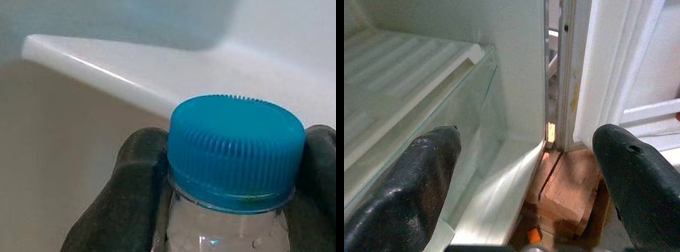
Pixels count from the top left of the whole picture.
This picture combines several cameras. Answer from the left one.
Operator: Check whether the width of the blue cap at (235, 151) is under 5 cm.
Robot: yep
